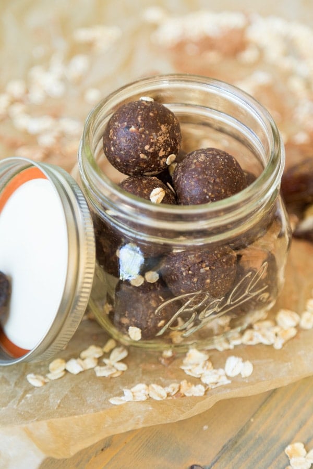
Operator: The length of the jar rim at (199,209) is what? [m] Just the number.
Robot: 0.081
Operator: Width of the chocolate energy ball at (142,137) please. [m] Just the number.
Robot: 0.033
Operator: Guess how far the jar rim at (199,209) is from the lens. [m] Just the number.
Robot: 0.287
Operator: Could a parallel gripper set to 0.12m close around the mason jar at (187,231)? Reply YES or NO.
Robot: YES
